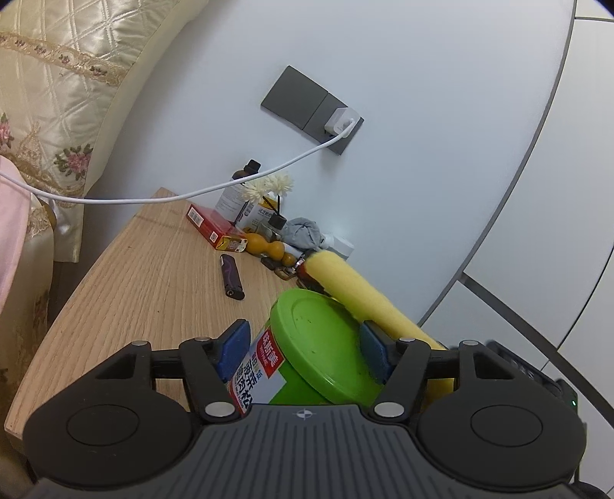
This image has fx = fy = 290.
- What's the camera's distance to the spot at pixel column 458, row 128? Report lengths in millimetres. A rough figure will do. Digits only.
= 537
- Tell me the distance between the camera and the spot at pixel column 112, row 448. Report lengths in millimetres. A rough figure will do. Digits only.
= 40
- Could you check which is nearer to the camera, the spot at pixel column 80, row 259 or the spot at pixel column 505, row 200?
= spot at pixel column 80, row 259
- Which is the more distant of the spot at pixel column 172, row 322 and the spot at pixel column 443, row 372?
= spot at pixel column 172, row 322
